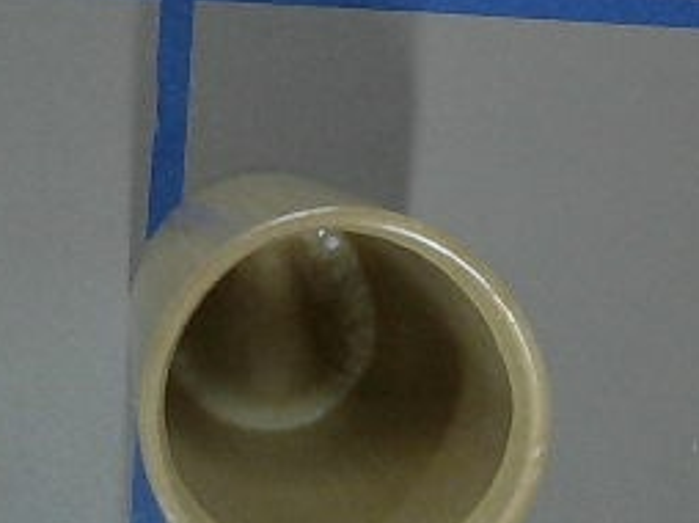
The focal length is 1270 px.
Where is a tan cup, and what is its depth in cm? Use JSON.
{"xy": [339, 372], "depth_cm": 37.1}
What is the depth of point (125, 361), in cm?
37.6
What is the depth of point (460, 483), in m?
0.271
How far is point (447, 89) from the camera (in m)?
0.383
